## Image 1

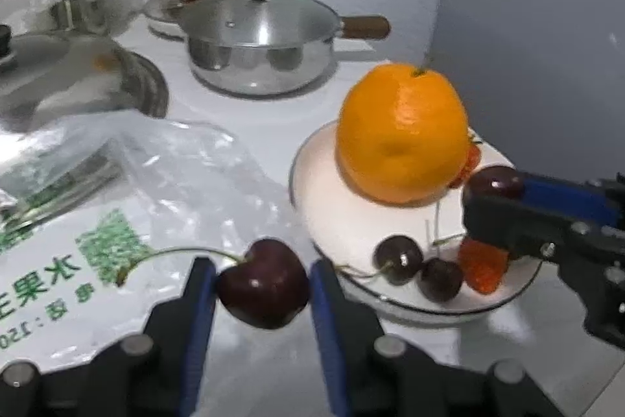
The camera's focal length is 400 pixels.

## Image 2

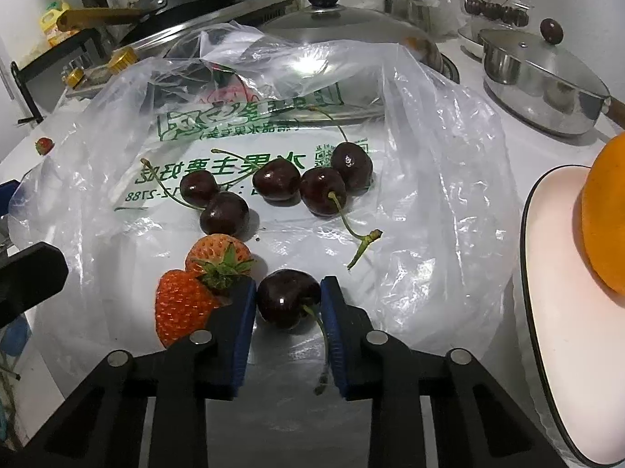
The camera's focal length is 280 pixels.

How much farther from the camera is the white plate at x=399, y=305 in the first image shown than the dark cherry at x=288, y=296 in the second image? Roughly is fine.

3 in

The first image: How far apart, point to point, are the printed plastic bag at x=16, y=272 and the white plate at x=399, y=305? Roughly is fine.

9 in

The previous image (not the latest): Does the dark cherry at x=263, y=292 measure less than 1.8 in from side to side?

yes

